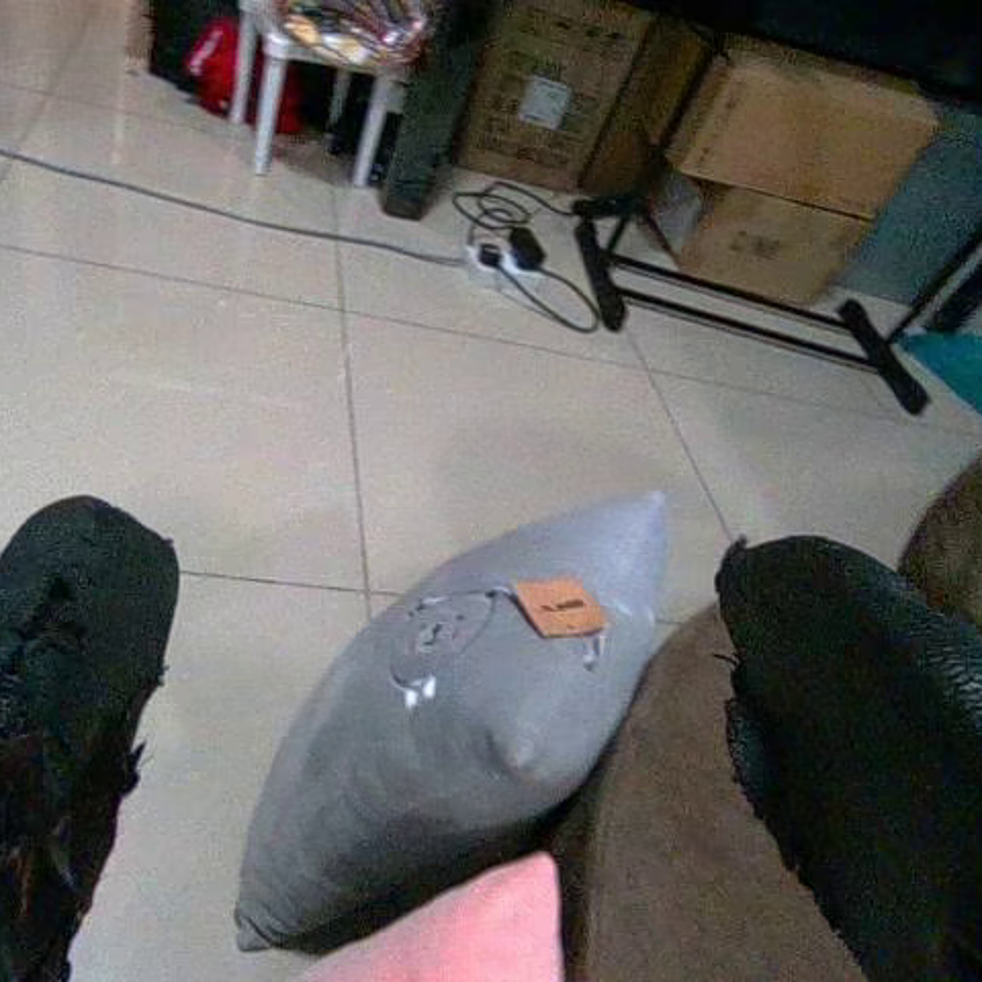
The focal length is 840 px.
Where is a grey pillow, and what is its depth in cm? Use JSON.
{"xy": [451, 704], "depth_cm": 44.5}
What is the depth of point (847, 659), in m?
0.078
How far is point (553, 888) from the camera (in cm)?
40.6
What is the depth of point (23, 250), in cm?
119.7
